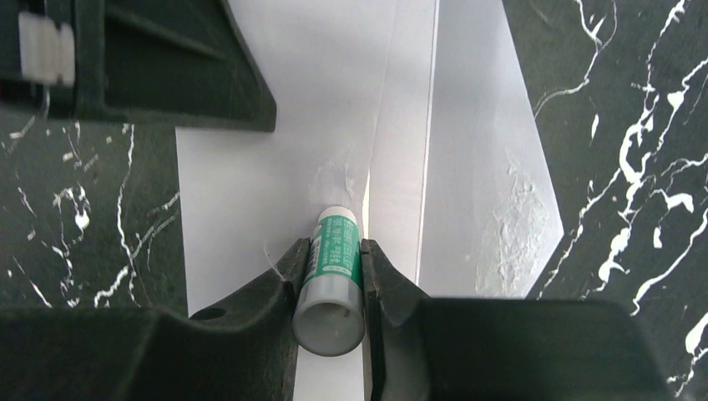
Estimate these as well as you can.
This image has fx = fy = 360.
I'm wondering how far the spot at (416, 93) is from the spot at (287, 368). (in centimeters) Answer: 11.9 cm
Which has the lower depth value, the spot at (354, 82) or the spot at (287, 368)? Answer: the spot at (287, 368)
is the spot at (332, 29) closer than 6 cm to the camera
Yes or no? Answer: no
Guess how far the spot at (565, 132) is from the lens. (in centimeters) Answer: 16.6 cm
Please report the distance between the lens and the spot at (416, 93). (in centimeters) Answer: 15.7 cm
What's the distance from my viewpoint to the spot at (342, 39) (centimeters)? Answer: 15.0 cm
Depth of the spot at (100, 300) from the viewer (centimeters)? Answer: 17.0 cm
